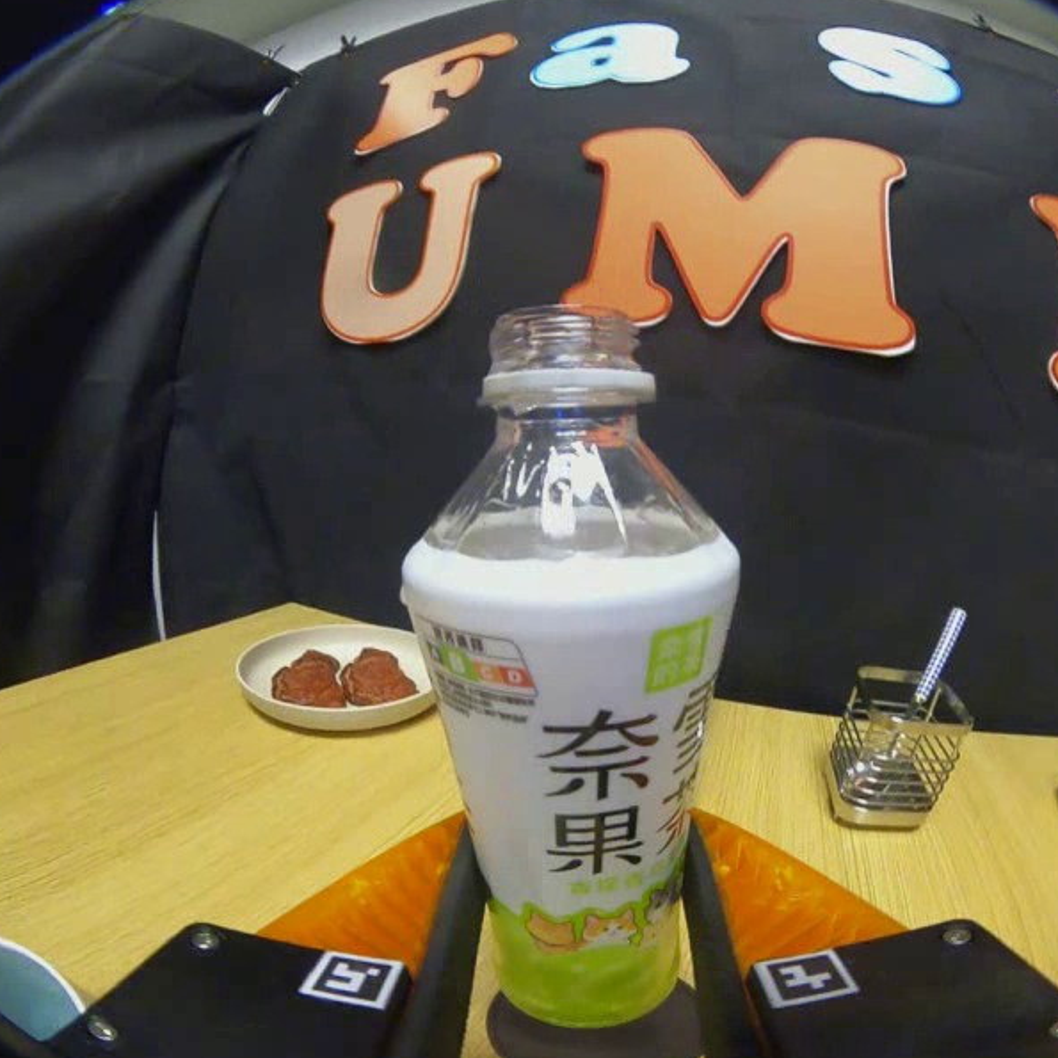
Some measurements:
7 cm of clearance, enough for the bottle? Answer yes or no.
yes
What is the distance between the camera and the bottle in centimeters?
~7.8 cm
